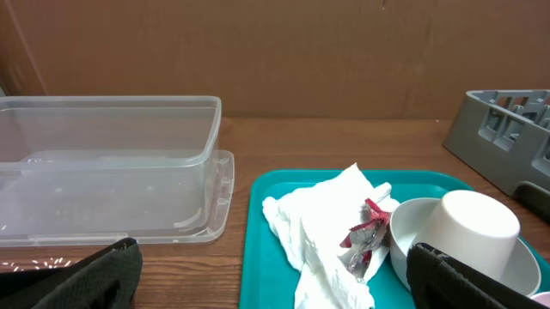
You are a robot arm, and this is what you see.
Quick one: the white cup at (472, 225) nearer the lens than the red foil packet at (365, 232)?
Yep.

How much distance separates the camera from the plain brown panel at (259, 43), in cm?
Looks like 53.4 centimetres.

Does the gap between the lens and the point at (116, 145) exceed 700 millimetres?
Nope.

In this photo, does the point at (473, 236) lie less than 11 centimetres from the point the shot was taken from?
Nope.

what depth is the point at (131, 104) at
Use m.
I'd estimate 0.386 metres.

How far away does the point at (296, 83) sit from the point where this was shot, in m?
Roughly 0.579 metres.

